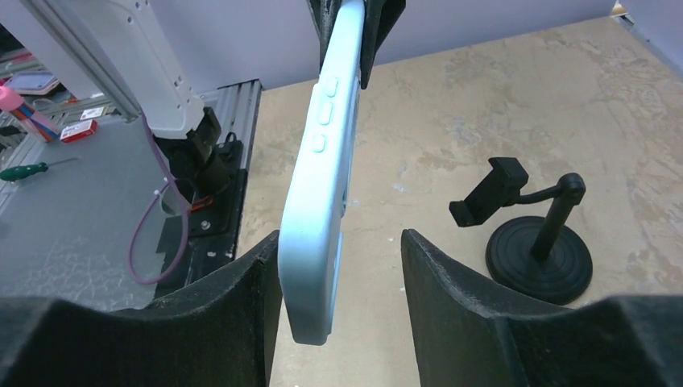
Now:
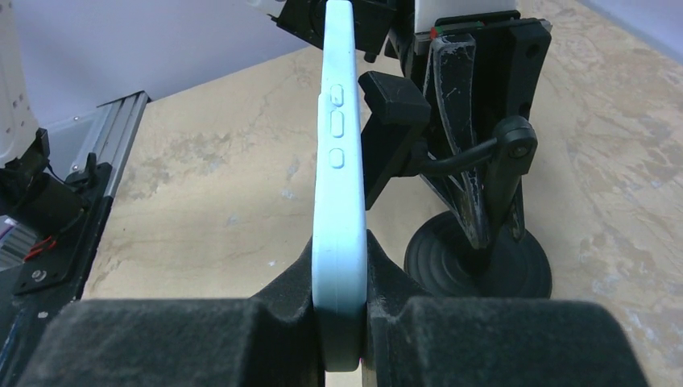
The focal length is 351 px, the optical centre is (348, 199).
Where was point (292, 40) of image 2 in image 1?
[392, 52]
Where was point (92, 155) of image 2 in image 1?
[232, 133]
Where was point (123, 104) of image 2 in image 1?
[241, 89]
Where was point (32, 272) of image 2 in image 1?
[201, 222]
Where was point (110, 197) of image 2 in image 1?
[245, 170]
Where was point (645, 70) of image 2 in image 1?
out of view
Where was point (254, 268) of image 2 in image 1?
[377, 241]
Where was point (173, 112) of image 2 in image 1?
[288, 103]
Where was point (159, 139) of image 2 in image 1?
[280, 125]
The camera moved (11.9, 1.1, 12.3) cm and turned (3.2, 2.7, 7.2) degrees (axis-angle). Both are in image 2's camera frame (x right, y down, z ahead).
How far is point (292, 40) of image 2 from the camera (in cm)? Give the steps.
Same point in image 1: (392, 52)
Lens distortion: small
Without the rotation = (392, 52) rotated by (-3.2, -2.7, -7.2) degrees = (358, 72)
Shift in x = 358 - 292 = 66 px
Pixels from centre = 358 - 348 = 10 px
Depth = (focal length * move right - pixels from centre * move ahead) / shift = (351 * 11.9 - 10 * 12.3) / 66 = (4176.9 - 123) / 66 = 4053.9 / 66 = 61.4 cm
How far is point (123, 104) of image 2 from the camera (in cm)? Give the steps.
Same point in image 1: (241, 89)
Lens distortion: small
Without the rotation = (241, 89) rotated by (-3.2, -2.7, -7.2) degrees = (213, 124)
Shift in x = 213 - 123 = 90 px
Pixels from centre = 213 - 348 = -135 px
Depth = (focal length * move right - pixels from centre * move ahead) / shift = (351 * 11.9 - (-135) * 12.3) / 90 = (4176.9 - (-1660.5)) / 90 = 5837.4 / 90 = 64.9 cm
